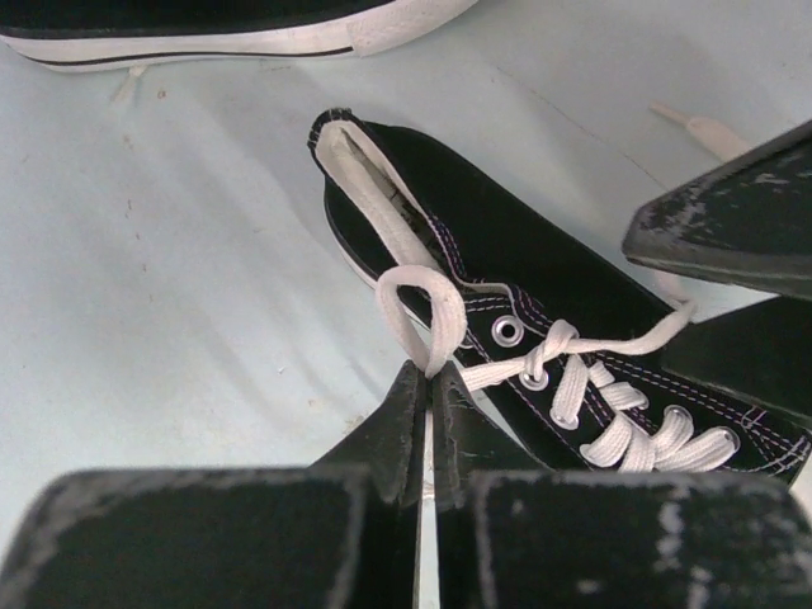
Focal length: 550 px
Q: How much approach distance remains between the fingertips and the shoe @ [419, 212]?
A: around 6.5 cm
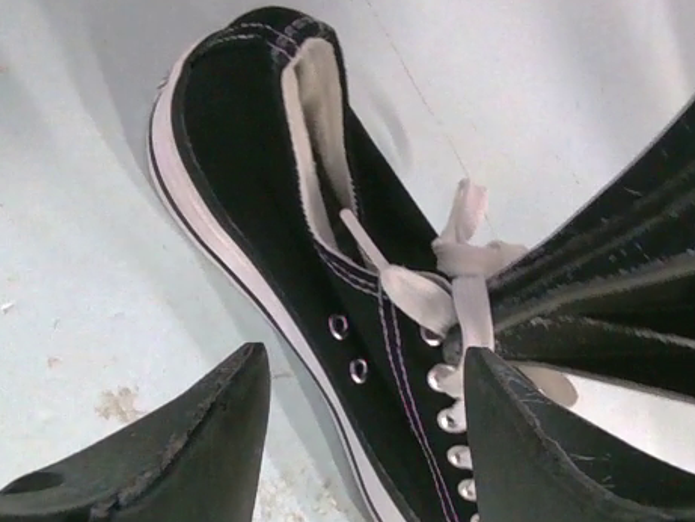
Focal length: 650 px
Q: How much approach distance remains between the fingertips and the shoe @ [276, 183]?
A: around 5.5 cm
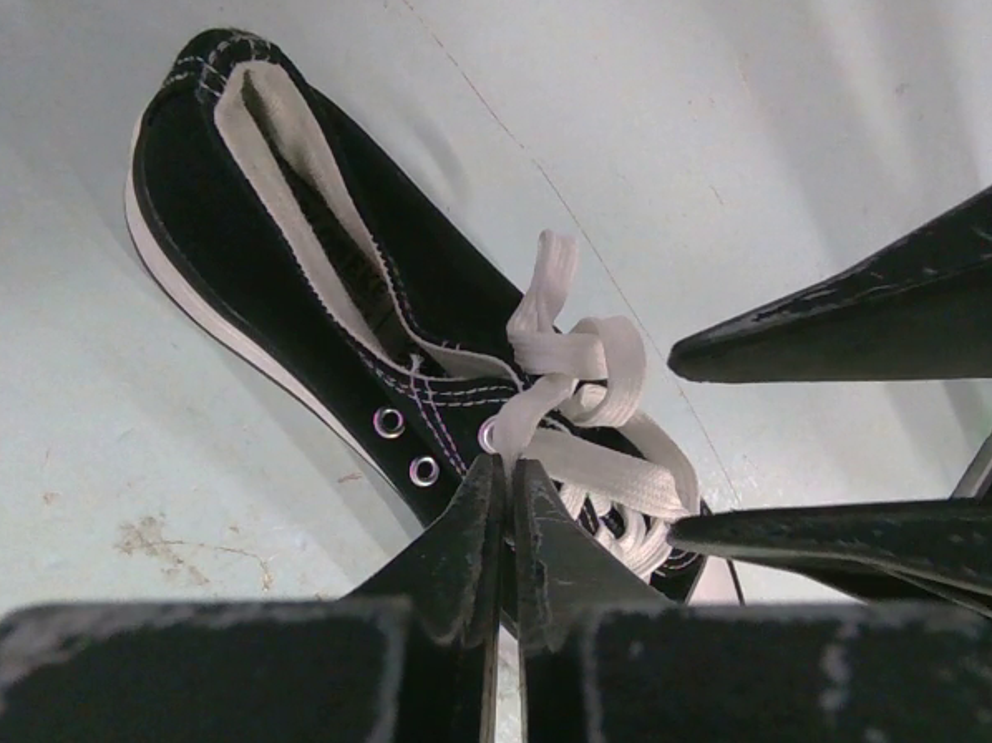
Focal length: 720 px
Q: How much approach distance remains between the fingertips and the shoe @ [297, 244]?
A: around 3.7 cm
